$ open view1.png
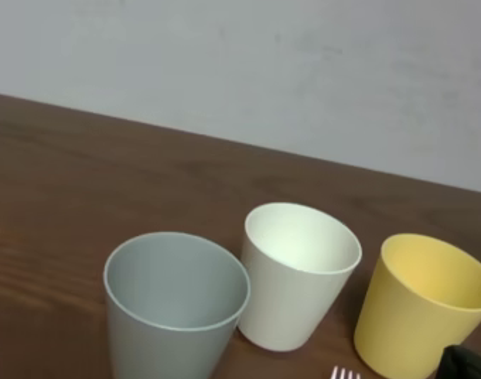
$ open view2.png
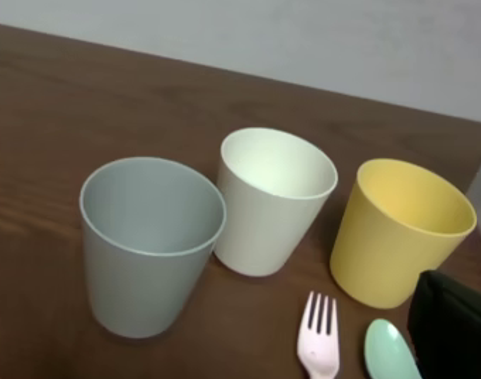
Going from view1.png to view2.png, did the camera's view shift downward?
Yes
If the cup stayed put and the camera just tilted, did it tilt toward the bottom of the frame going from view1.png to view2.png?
Yes
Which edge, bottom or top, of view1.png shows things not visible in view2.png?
Top
